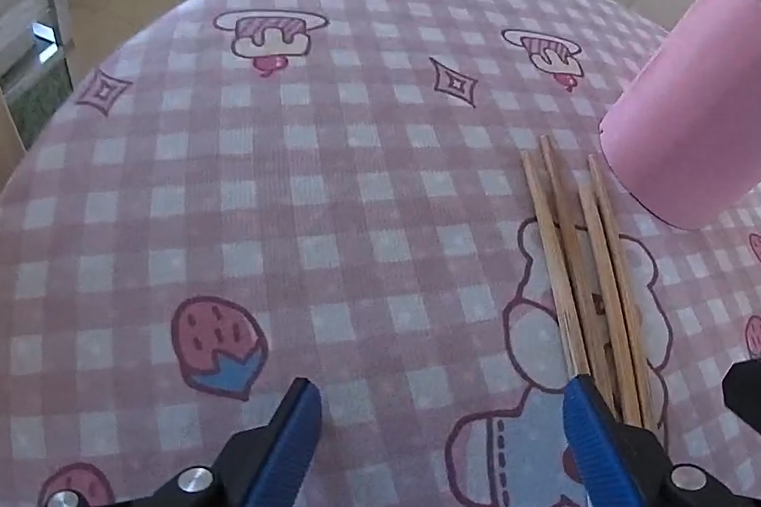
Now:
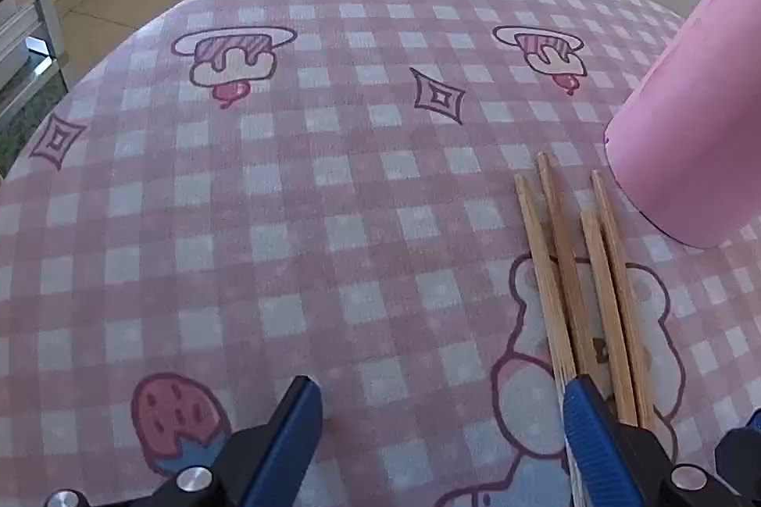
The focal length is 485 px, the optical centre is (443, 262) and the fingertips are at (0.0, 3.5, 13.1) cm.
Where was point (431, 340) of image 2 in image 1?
[450, 282]
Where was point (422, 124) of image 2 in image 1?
[440, 104]
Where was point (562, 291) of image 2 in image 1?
[564, 252]
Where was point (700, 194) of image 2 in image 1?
[684, 179]
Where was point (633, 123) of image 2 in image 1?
[624, 114]
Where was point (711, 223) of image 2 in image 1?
[693, 205]
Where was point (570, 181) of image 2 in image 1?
[569, 162]
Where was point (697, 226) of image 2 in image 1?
[681, 208]
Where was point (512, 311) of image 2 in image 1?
[521, 263]
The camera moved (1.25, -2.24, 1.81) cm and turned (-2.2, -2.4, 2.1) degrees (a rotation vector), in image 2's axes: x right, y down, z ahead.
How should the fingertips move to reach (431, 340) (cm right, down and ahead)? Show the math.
Same point in image 1: (450, 282)
Lens distortion: small
Corrected for the turn = (450, 282) rotated by (2.2, 2.4, -2.1) degrees = (471, 263)
Shift in y = 263 - 340 = -77 px
Pixels from centre = 263 - 262 = 1 px
Depth = (focal length * move down - pixels from centre * move ahead) / shift = (485 * (-2.24) - 1 * 1.81) / (-77) = (-1086.4 - 1.81) / (-77) = -1088.21 / (-77) = 14.1 cm
Right of the camera = (x - centre x) * depth / focal length = (431 - 443) * 14.1 / 485 = -0.3 cm
Down from the camera = (y - centre y) * depth / focal length = (340 - 262) * 14.1 / 485 = 2.3 cm
From the fingertips = (right, down, depth) - fingertips = (-0.3, 2.3, 14.1) - (0.0, 3.5, 13.1) = (-0.3, -1.2, 1.0) cm
If I closed now, would that point be between the fingertips? maybe
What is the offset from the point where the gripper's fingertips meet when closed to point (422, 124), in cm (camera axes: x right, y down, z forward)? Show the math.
Same point in image 1: (440, 104)
Lens distortion: small
Corrected for the turn = (440, 104) rotated by (2.2, 2.4, -2.1) degrees = (454, 83)
Shift in y = 83 - 124 = -41 px
Pixels from centre = 83 - 262 = -179 px
Depth = (focal length * move down - pixels from centre * move ahead) / shift = (485 * (-2.24) - (-179) * 1.81) / (-41) = (-1086.4 - (-323.99)) / (-41) = -762.41 / (-41) = 18.6 cm
Right of the camera ~ -0.8 cm
Down from the camera ~ -5.5 cm
From the fingertips = (right, down, depth) - fingertips = (-0.8, -5.5, 18.6) - (0.0, 3.5, 13.1) = (-0.8, -9.0, 5.5) cm
If I closed now, would that point be between the fingertips? no
